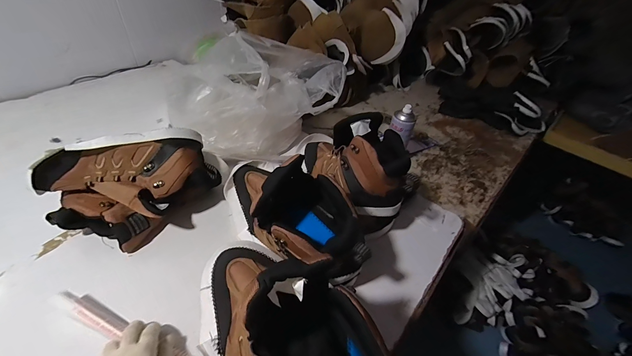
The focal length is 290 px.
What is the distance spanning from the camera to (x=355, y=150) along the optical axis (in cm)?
48.4

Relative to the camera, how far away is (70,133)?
0.768 m

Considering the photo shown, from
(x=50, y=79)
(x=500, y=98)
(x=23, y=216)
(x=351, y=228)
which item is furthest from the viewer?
(x=500, y=98)

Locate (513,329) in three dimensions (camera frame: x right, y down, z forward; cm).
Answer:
(76.7, 58.5, 110.6)

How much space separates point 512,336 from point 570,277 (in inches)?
17.32

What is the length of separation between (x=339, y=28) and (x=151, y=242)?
2.680ft

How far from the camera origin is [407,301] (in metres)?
0.493

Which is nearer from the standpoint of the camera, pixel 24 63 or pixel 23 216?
pixel 23 216

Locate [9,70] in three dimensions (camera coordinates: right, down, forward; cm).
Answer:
(-89.8, -31.6, 83.5)

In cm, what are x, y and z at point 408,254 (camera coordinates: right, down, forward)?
(18.4, 15.2, 56.8)

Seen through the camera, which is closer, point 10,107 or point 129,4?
point 10,107

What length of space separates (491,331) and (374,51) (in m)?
1.200

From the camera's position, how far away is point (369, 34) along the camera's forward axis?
3.389 feet

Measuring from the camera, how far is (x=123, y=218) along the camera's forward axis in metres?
0.493

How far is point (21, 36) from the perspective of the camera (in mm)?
836

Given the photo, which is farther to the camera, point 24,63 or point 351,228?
point 24,63

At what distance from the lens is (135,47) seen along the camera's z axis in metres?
1.046

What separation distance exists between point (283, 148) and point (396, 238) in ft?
1.190

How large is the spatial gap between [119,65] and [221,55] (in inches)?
22.65

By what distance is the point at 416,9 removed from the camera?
108.5cm

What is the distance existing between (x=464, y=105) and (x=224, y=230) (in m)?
1.118

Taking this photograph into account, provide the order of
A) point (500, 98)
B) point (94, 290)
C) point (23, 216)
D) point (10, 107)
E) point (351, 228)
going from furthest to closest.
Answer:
point (500, 98) > point (10, 107) > point (23, 216) > point (94, 290) > point (351, 228)

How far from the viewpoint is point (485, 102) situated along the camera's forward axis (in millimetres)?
1104
